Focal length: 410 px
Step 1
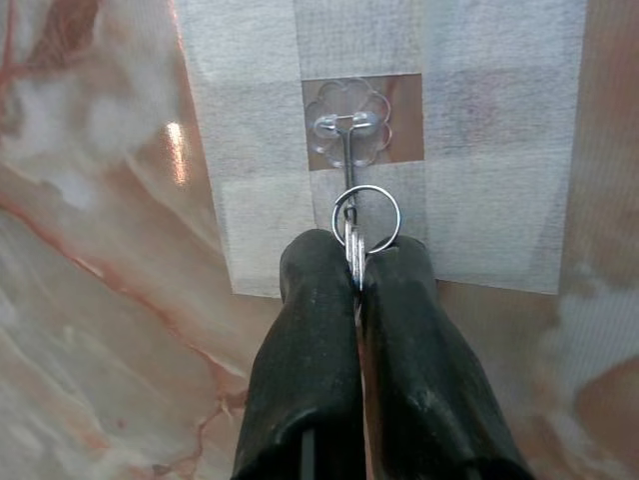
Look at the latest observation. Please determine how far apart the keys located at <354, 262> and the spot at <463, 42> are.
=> about 57 mm
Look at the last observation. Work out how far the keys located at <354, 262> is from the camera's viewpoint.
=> about 105 mm
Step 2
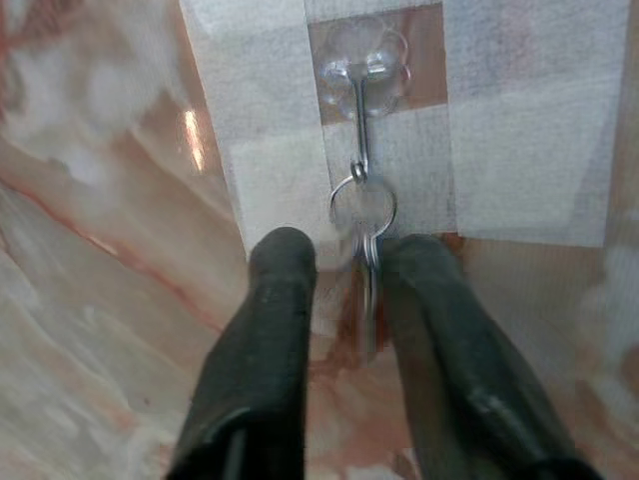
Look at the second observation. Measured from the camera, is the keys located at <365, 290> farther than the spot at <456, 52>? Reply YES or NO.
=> YES
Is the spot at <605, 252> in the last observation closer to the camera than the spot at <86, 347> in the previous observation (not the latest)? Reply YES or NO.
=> YES
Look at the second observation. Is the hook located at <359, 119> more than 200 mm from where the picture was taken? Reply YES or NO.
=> NO
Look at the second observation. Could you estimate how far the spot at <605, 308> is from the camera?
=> about 100 mm
